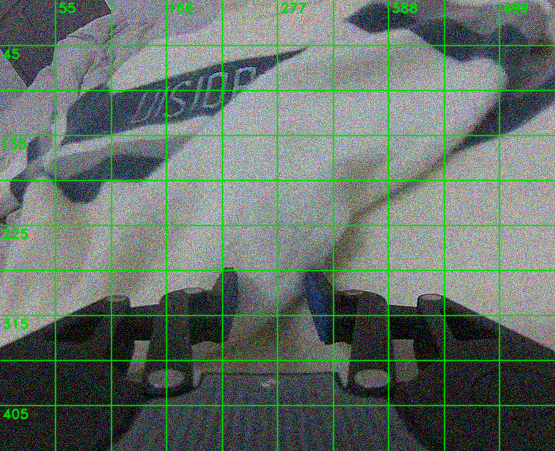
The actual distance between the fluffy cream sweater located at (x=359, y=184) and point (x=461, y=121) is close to 0.076 m.
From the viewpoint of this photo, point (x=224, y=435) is 0.047 m away.
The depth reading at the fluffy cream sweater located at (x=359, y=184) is 0.161 m.
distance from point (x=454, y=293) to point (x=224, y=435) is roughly 0.125 m
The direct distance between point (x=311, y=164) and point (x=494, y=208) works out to 0.094 m.
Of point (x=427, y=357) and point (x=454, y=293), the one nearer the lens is point (x=427, y=357).
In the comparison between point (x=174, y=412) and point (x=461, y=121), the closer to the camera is point (x=174, y=412).
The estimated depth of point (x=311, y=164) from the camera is 0.160 m.
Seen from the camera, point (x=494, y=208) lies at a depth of 0.151 m.
